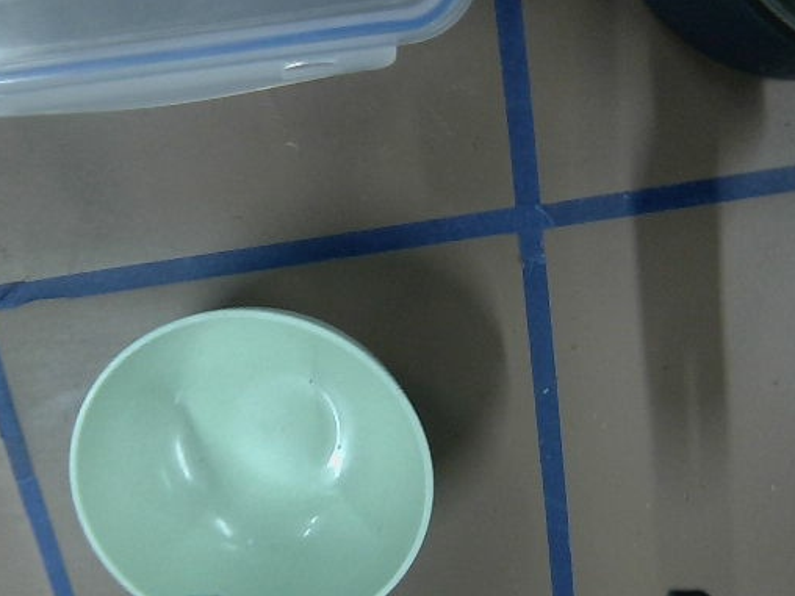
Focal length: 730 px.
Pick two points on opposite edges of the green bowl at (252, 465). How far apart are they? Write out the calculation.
Real size: about 13.3 cm
Edges: (71, 474), (431, 474)
Apparent size = 431 - 71 = 360 px
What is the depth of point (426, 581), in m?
0.342
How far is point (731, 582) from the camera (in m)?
0.335
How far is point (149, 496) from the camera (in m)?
0.303
